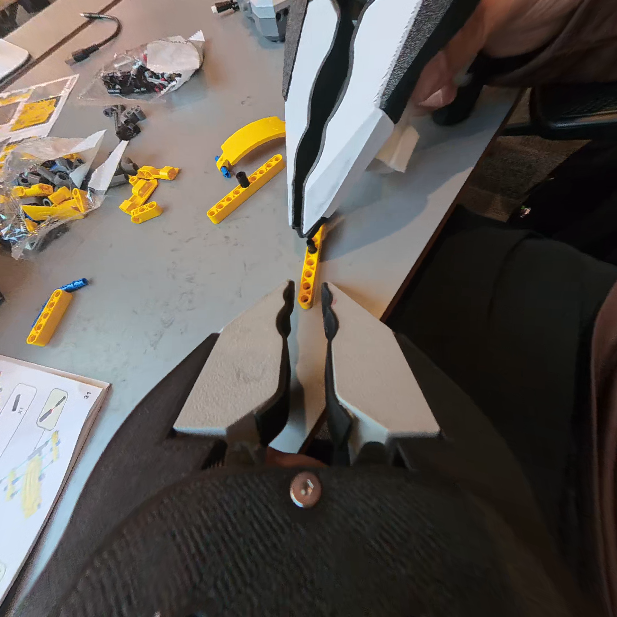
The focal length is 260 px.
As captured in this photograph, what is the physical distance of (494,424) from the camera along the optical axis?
182 mm

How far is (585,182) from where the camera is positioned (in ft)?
1.65

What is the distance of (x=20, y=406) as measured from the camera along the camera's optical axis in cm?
16.1

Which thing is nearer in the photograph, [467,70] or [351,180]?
[351,180]

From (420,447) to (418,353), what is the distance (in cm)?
3.3

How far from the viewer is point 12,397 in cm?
16.4

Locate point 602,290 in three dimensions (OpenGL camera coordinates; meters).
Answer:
(0.227, 0.014, -0.199)

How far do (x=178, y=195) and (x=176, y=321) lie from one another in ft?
0.36

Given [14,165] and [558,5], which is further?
[14,165]

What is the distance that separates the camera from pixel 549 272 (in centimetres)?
20.9

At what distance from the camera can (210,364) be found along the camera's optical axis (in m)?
0.08

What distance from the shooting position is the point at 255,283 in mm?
166

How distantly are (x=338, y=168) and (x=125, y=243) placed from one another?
17.6 cm

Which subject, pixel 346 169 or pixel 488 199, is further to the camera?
pixel 488 199

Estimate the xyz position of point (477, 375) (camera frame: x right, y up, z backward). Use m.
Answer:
(0.125, -0.049, -0.192)

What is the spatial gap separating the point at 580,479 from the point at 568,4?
0.25 m

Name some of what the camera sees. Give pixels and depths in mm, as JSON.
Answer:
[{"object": "black pin", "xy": [312, 247], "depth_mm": 156}, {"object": "curved yellow panel", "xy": [250, 140], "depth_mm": 196}, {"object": "long yellow beam", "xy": [308, 277], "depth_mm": 156}]

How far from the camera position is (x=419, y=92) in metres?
0.11
